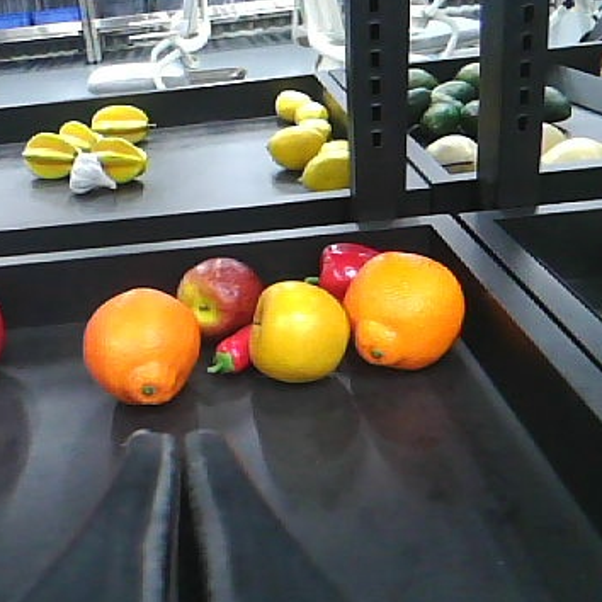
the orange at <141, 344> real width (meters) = 0.091
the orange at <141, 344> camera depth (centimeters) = 64.3
